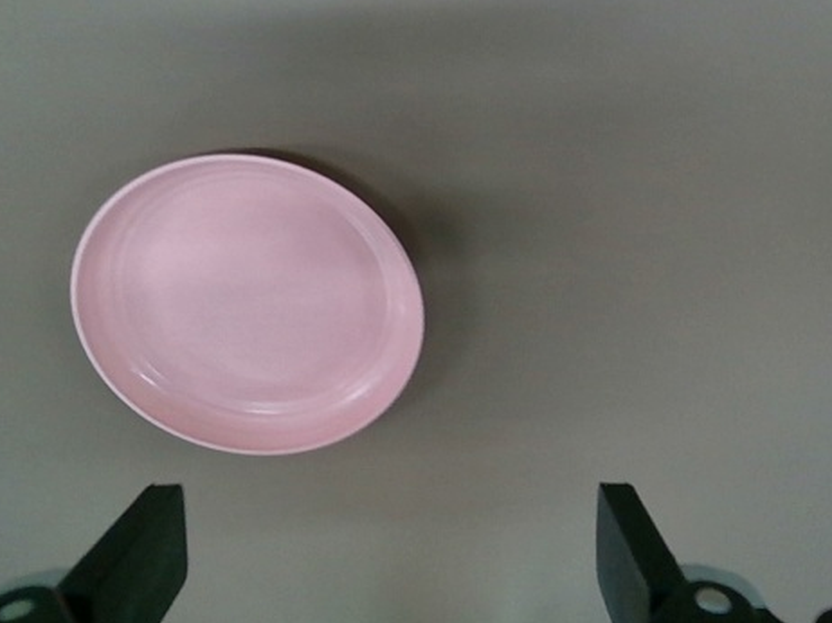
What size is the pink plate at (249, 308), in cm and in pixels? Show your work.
Real size ≈ 19.7 cm
Edge pixels: (72, 304), (422, 304)
Size in pixels = 422 - 72 = 350 px
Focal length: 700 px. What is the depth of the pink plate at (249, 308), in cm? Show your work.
Depth = focal length × real size / size in pixels = 700 × 19.7 / 350 = 39.4 cm
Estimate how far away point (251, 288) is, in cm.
41.6
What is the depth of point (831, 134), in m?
0.389
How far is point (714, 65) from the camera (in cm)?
37.0
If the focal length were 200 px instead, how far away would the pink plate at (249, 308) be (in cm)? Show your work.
Depth = focal length × real size / size in pixels = 200 × 19.7 / 350 = 11.3 cm
